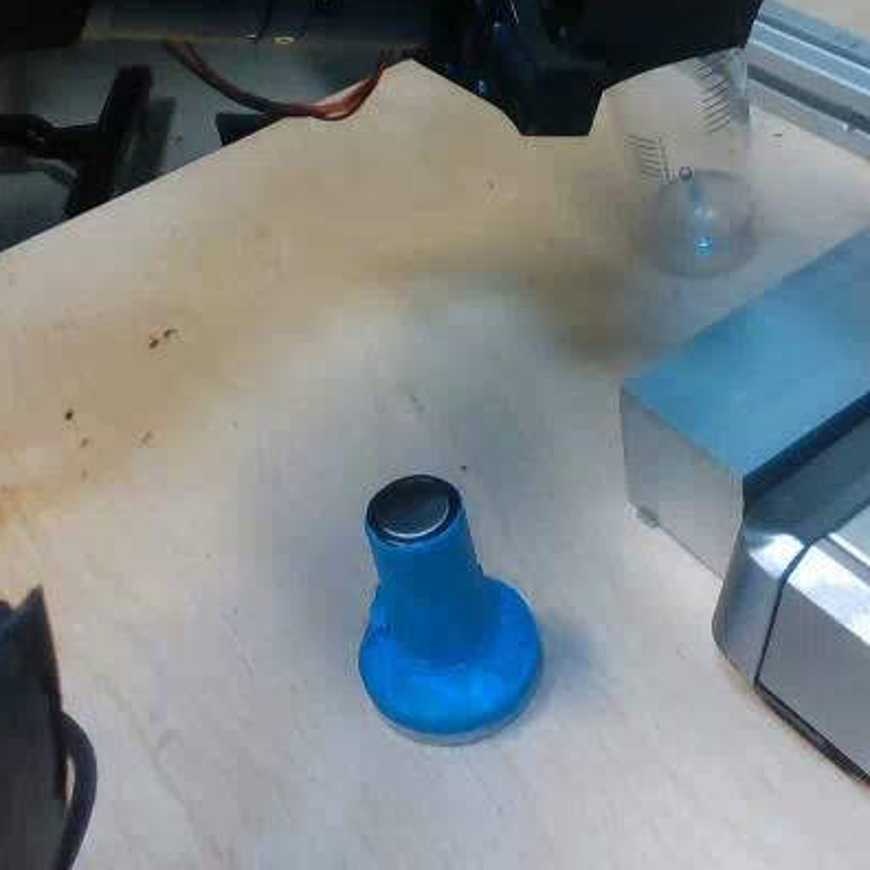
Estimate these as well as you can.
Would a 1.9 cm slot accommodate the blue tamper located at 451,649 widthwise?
no

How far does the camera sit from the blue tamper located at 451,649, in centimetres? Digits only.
35.8

